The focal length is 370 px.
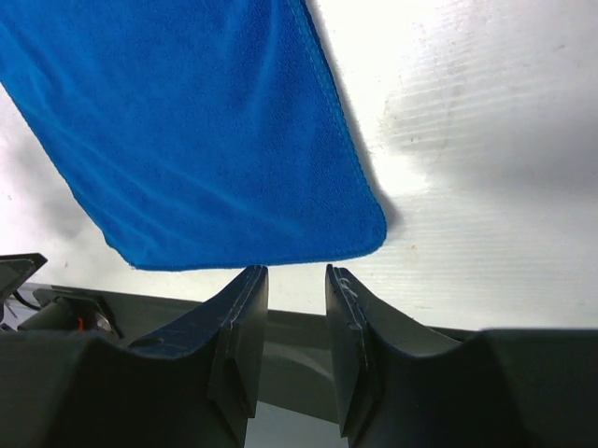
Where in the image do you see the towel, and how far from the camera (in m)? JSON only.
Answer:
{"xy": [206, 131], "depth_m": 0.228}

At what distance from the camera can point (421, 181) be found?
0.183m

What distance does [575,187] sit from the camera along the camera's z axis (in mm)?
152

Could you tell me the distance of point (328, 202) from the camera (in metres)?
0.211

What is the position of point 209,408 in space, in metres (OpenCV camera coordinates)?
(-0.015, 0.032, 0.063)

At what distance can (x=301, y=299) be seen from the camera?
276mm

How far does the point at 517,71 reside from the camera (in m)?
0.142

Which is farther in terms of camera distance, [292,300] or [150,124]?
[292,300]

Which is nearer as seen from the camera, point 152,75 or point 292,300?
point 152,75

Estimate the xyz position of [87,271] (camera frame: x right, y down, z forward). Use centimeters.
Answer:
(-25.3, 5.9, 44.1)

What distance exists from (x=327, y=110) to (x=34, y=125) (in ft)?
0.931

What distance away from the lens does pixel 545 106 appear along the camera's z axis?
14.3 cm

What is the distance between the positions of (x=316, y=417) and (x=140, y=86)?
325mm

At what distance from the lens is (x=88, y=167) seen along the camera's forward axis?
1.025 feet

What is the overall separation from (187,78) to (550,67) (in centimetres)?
17.9

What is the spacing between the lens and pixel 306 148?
0.657 ft

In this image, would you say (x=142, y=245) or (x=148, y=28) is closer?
(x=148, y=28)

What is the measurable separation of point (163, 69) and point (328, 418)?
0.323 metres
